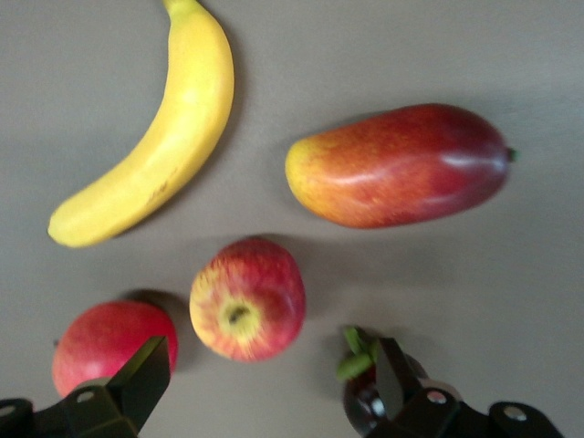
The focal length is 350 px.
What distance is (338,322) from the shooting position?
264mm

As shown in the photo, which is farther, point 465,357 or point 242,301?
point 465,357

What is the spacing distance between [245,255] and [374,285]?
0.330ft

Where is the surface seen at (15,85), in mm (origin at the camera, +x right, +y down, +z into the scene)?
(-195, -96, 245)

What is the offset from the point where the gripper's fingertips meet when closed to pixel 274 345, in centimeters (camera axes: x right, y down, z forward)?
(-0.2, 0.8, 3.8)

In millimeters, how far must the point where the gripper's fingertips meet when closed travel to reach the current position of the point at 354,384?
94

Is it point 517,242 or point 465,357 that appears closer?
point 517,242

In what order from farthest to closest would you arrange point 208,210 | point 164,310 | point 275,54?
1. point 164,310
2. point 208,210
3. point 275,54

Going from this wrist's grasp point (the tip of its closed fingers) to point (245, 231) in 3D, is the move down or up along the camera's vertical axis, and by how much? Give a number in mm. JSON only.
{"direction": "up", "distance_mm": 56}

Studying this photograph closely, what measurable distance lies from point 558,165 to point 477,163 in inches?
3.32

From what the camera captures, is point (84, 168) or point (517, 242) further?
point (84, 168)

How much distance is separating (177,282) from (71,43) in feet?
0.589

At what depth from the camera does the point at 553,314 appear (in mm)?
244

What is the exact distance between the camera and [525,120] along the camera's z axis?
0.215 metres

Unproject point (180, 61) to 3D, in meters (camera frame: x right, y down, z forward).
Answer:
(-0.065, -0.091, 0.198)

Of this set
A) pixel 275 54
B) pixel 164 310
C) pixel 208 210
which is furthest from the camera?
pixel 164 310

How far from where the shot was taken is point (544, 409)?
0.264m

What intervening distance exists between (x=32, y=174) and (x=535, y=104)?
0.347 metres

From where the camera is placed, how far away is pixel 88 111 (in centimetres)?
24.5

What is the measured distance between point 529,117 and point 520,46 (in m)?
0.042

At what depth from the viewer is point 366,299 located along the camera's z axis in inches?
10.12

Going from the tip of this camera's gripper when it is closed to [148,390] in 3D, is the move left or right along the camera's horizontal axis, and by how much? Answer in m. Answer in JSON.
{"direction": "left", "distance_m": 0.044}

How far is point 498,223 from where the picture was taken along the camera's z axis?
23.2 centimetres

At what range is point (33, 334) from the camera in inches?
11.80

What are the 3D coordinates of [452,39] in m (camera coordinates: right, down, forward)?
(0.093, -0.109, 0.208)

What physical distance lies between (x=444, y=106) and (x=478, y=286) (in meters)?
0.131

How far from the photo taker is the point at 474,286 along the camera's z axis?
0.245m
